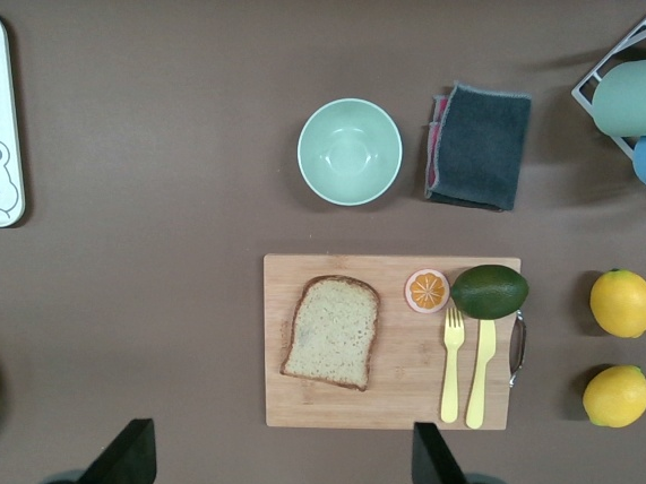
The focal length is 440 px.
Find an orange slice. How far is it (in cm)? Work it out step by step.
Position in the image: (425, 287)
Opposite edges: (427, 269), (427, 312)
Apparent size = 312 − 269 = 43 px
Physical size ≈ 5.6 cm
Depth = focal length × physical size ÷ apparent size = 440 × 5.6 ÷ 43 = 57.3 cm
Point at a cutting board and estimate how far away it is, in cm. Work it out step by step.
Position in the image: (401, 396)
Opposite edges: (390, 427), (392, 255)
Apparent size = √((392 − 390)² + (427 − 255)²) = 172 px
Physical size ≈ 24.1 cm
Depth = focal length × physical size ÷ apparent size = 440 × 24.1 ÷ 172 = 61.7 cm
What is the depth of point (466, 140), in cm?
53.4
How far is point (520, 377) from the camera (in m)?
0.597
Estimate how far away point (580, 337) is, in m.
0.586
